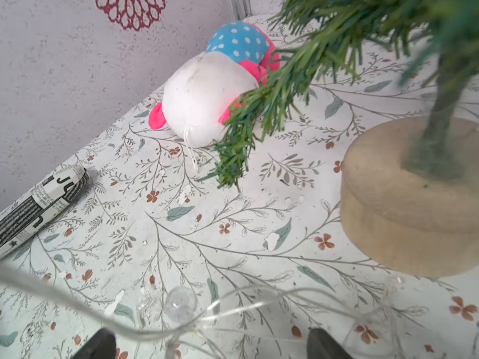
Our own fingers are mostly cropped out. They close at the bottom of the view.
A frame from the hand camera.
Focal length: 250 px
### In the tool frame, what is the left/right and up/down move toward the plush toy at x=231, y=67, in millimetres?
It's 20 mm right and 85 mm up in the gripper's frame.

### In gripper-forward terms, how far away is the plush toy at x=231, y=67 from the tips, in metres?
About 0.270 m.

